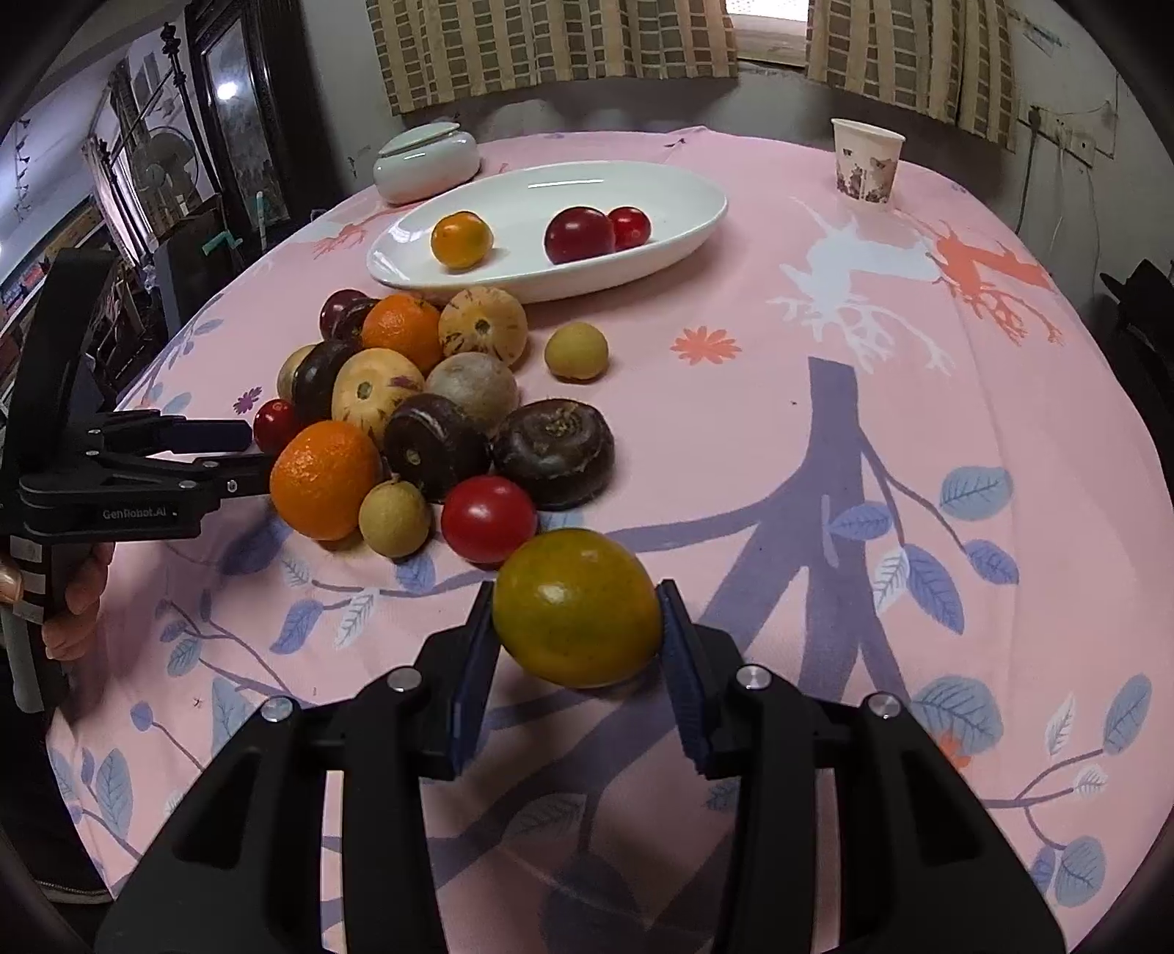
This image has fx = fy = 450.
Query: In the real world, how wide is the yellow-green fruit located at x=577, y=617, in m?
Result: The real width of the yellow-green fruit located at x=577, y=617 is roughly 0.039 m.
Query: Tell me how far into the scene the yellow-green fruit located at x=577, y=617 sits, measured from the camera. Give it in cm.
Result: The yellow-green fruit located at x=577, y=617 sits 9.3 cm from the camera.
